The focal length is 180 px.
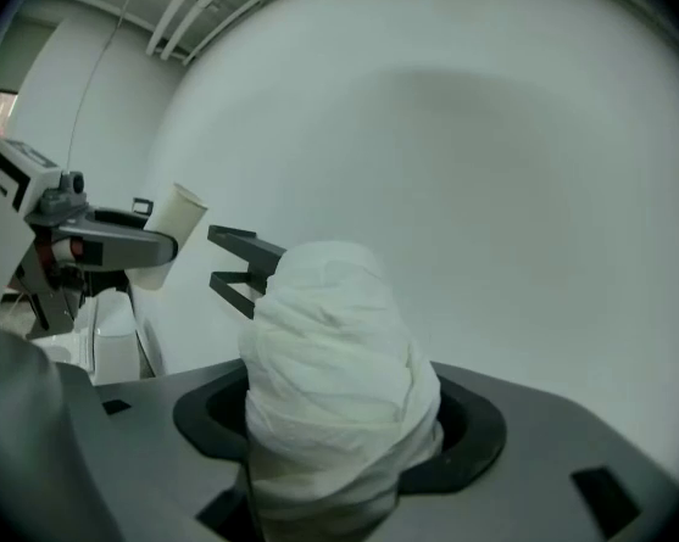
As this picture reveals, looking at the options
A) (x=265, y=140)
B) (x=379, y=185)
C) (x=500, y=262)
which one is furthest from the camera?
(x=265, y=140)

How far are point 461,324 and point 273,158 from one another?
36.2cm

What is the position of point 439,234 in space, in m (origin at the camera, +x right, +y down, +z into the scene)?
(0.104, -0.038, 0.177)

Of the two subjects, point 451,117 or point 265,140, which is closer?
point 451,117

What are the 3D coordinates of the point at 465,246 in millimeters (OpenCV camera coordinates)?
(128, -24, 166)

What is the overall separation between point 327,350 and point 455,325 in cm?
16.5

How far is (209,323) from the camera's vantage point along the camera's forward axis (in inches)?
15.26

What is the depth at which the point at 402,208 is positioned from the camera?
192 mm

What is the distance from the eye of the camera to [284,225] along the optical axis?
0.877 ft

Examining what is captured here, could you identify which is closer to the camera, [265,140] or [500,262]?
[500,262]

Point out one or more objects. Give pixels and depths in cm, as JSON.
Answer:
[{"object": "holder", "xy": [248, 277], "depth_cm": 31.0}]

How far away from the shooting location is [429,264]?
18.3cm

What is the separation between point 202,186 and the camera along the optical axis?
0.40 m

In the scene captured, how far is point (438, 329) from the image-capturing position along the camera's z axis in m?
0.18

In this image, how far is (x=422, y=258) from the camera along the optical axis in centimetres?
18.6

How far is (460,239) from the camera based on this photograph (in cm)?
16.8

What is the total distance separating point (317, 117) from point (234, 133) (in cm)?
25.3

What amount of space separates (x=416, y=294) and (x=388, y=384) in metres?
0.14
